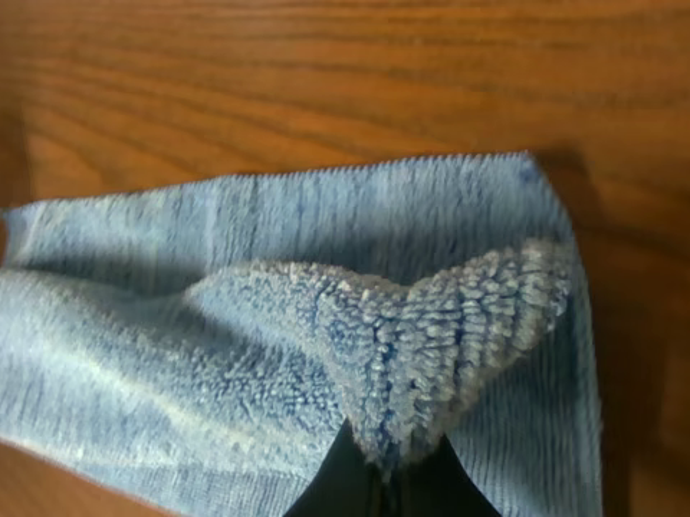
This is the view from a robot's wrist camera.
camera depth of the spot at pixel (672,376): 104 millimetres
the spot at pixel (362,460) range from camera: 65 millimetres
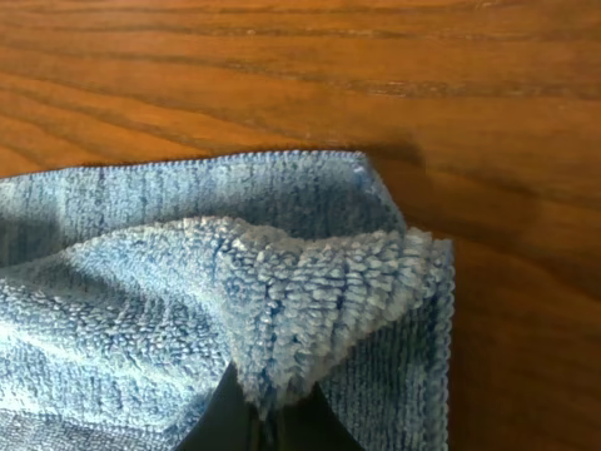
camera depth of the spot at pixel (35,392): 144 millimetres
the spot at pixel (455,222) range from camera: 110 millimetres
